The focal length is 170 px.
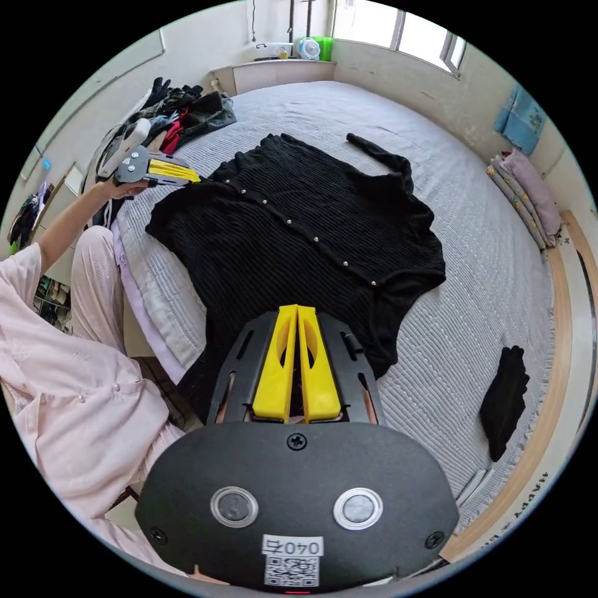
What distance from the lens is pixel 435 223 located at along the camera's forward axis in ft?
0.960

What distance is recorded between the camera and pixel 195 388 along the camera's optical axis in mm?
203

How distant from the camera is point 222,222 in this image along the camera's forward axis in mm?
250

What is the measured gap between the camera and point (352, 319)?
218 mm

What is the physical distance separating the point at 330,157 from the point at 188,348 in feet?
1.537

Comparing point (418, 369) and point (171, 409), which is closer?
point (418, 369)

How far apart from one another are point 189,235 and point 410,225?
0.397 meters

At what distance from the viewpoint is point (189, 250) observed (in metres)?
0.239

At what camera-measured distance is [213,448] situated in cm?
3.8

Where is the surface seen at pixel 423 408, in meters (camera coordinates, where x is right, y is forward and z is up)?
(0.193, 0.200, -0.163)

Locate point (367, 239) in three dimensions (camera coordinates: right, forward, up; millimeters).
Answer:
(109, 257, 104)

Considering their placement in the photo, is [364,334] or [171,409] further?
[171,409]

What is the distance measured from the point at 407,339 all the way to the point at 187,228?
40.4 cm

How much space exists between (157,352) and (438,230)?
1.936ft

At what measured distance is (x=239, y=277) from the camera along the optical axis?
231 mm

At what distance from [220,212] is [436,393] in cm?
47.2

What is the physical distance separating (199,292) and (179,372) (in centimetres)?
12.7

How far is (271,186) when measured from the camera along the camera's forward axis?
27.4 centimetres

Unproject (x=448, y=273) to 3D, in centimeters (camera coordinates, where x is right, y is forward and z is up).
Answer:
(29.0, 26.2, 6.0)

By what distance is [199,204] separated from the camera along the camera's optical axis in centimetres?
25.7
